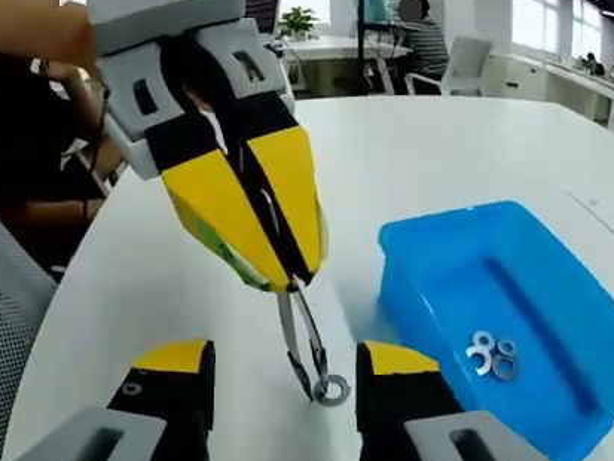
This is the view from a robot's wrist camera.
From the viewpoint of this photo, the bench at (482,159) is 14.9 in away.
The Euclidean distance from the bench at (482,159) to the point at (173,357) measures 16.9 in.
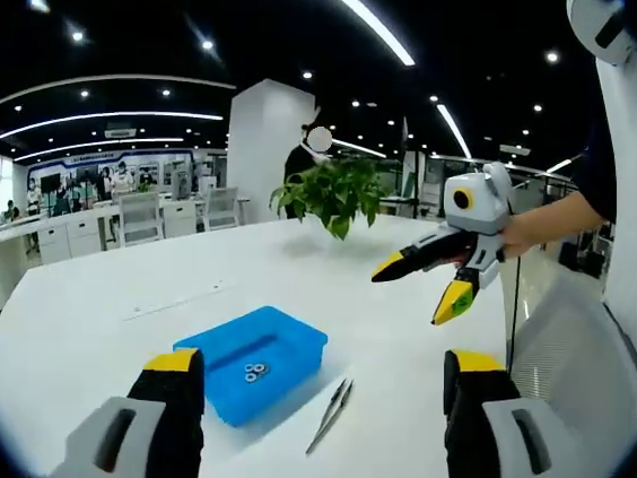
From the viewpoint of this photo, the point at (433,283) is 23.0 in away.
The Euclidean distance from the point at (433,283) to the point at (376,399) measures 17.0 in.
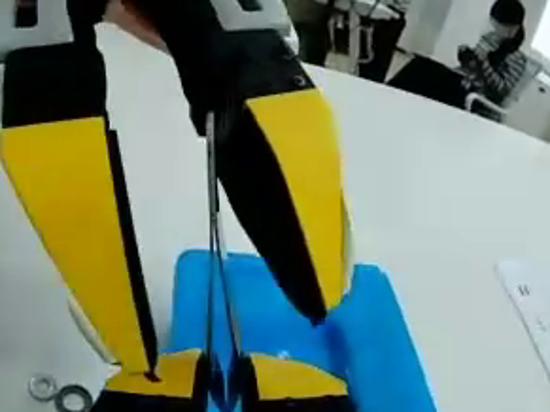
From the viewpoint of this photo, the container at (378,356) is 8.2 in away.
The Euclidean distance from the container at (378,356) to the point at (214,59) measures 7.3 in.
